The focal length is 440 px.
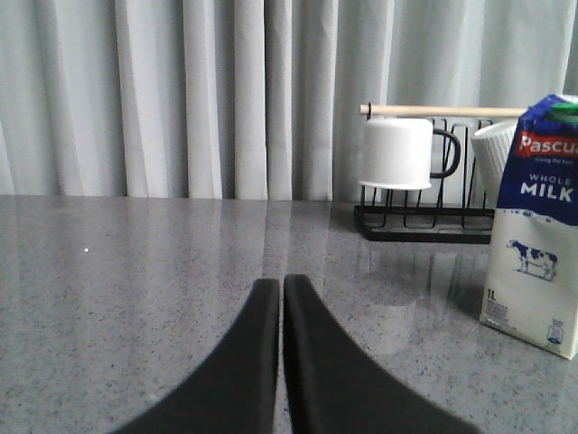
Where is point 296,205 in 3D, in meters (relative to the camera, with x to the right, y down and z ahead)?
(0.012, 0.015, 0.757)

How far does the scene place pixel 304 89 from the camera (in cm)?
77.3

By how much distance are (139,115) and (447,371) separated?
23.87 inches

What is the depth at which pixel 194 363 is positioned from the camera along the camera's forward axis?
1.084 ft

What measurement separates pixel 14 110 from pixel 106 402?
25.36 inches

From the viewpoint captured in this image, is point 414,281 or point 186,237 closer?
point 414,281

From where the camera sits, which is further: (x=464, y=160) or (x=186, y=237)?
(x=464, y=160)

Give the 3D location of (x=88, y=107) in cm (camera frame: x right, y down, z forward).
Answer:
(-33.9, -15.2, 75.4)

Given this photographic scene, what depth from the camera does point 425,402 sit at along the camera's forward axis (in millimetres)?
65

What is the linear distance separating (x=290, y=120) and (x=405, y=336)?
1.542ft

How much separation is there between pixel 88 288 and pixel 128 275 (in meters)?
0.042

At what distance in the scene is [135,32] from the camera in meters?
0.709

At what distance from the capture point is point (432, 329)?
38.4cm

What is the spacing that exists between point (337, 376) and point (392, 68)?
0.757m

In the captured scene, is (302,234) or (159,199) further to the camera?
(159,199)

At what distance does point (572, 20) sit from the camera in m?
0.702

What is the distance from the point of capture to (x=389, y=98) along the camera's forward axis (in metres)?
0.779

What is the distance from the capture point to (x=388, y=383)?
6.9 centimetres

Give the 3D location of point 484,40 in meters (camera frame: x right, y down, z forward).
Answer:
(0.327, -0.263, 0.749)

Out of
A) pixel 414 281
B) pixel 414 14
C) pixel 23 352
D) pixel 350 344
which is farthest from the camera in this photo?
pixel 414 14

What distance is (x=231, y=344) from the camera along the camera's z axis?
8.2 centimetres

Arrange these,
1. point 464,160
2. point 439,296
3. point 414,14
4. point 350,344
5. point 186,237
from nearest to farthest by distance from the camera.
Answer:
point 350,344
point 439,296
point 186,237
point 464,160
point 414,14

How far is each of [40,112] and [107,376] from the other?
1.987 feet
